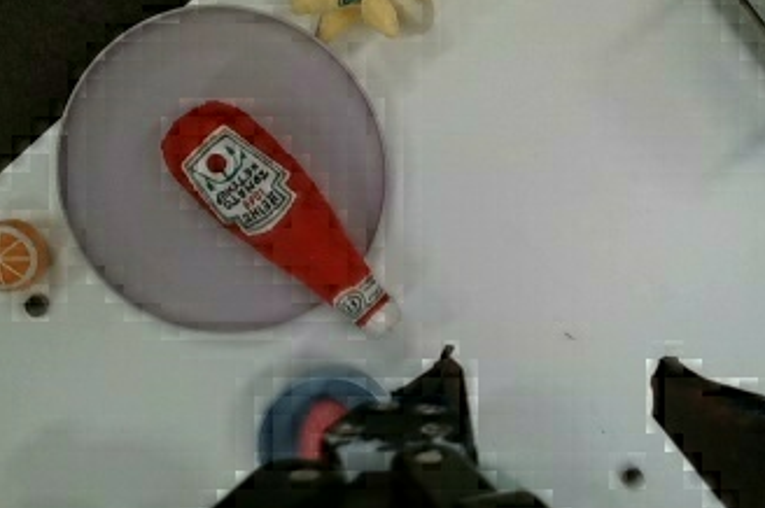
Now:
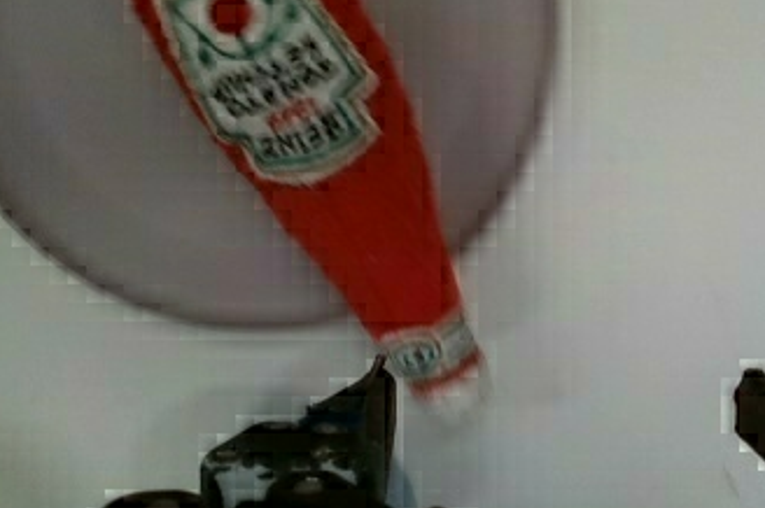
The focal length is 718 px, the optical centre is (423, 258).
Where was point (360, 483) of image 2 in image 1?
on the gripper
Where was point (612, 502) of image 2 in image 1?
[629, 345]
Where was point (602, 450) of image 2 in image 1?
[619, 324]
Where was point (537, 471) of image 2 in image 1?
[592, 343]
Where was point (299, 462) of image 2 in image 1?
on the gripper
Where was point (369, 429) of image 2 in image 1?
on the gripper
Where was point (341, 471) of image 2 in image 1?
on the gripper
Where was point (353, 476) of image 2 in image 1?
on the gripper
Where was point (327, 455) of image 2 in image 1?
on the gripper
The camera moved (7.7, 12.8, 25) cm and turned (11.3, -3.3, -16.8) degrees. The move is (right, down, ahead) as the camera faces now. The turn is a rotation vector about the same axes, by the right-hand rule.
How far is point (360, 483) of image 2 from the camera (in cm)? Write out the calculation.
Same point in image 1: it moves with the camera, so can't triangulate
Depth ≈ 10.9 cm
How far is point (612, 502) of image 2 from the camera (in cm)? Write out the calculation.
Same point in image 1: (629, 345)
Lens distortion: small
Corrected for the turn = (629, 345) rotated by (-11.3, 3.3, 16.8) degrees = (628, 563)
Parallax in y = 563 - 502 = 61 px
Pixels from centre = 563 - 258 = 305 px
Depth = (focal length × move down - pixels from centre × move ahead) / parallax = (718 × 12.8 - 305 × 25) / 61 = (9190.4 - 7625) / 61 = 1565.4 / 61 = 25.7 cm
